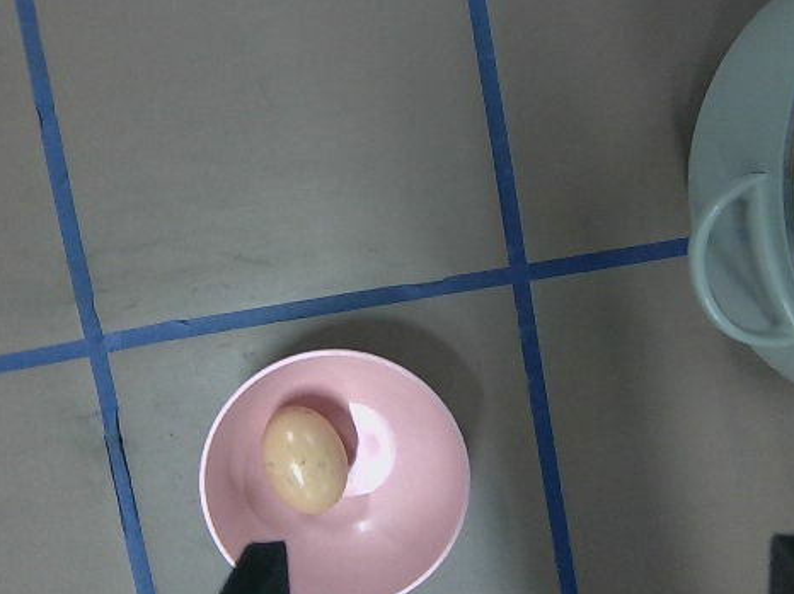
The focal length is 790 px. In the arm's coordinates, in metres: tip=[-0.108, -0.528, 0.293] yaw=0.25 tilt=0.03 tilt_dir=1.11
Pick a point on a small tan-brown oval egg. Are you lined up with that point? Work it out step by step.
Small tan-brown oval egg: at (304, 448)
Going straight down, the gripper lands at: (472, 334)
Gap right in the picture ≈ -0.089 m
Gap up in the picture ≈ -0.053 m
Picture right, in the arm's axes = (cos(yaw), sin(yaw)) = (cos(0.25), sin(0.25)) = (0.969, 0.247)
Picture up, in the arm's axes = (-sin(yaw), cos(yaw)) = (-0.247, 0.969)
Move = gap right × picture right + gap up × picture up = -0.089 × (0.969, 0.247) + (-0.053) × (-0.247, 0.969) = (-0.073, -0.073) m
Target = tip + move = (-0.108, -0.528) + (-0.073, -0.073) = (-0.181, -0.601) m
Distance to move = √((-0.073)² + (-0.073)²) = 0.103 m
Lined up (within 0.02 m)? 0.103 ≥ 0.02, so no
